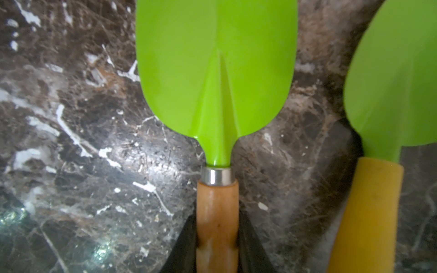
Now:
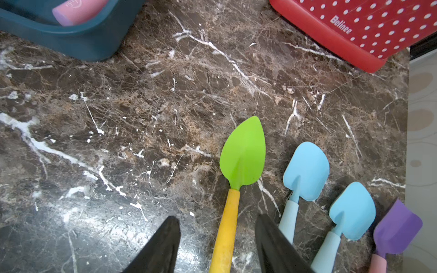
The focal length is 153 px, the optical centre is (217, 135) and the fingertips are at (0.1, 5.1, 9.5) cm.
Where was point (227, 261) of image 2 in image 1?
out of view
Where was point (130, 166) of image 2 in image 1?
[116, 104]
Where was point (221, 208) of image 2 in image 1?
[332, 198]
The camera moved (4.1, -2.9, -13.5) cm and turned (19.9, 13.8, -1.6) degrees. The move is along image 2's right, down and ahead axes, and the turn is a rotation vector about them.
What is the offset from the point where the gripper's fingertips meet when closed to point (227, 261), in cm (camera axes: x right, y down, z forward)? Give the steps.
Match in image 1: out of view, so can't triangulate
Estimated depth ≈ 18.3 cm
Right of the camera ≈ 1.1 cm
Down from the camera ≈ 14.0 cm
Offset = (right, down, depth) - fingertips = (1.1, 14.0, 18.3) - (0.1, 5.1, 9.5) = (1.0, 8.9, 8.8) cm
Between the fingers? no
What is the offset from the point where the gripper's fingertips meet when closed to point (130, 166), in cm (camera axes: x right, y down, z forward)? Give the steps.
Match in image 1: (116, 104)
Lens distortion: small
Without the rotation = (116, 104) rotated by (-19.9, -13.8, 1.6) degrees = (54, 153)
Disparity in x = 54 - 130 = -76 px
Pixels from centre = 54 - 217 = -163 px
Depth = (focal length × move right - pixels from centre × move ahead) / disparity = (153 × 4.1 - (-163) × (-13.5)) / (-76) = (627.3 - 2200.5) / (-76) = -1573.2 / (-76) = 20.7 cm
Right of the camera ≈ -11.9 cm
Down from the camera ≈ 3.9 cm
Offset = (right, down, depth) - fingertips = (-11.9, 3.9, 20.7) - (0.1, 5.1, 9.5) = (-12.0, -1.2, 11.2) cm
Between the fingers? no
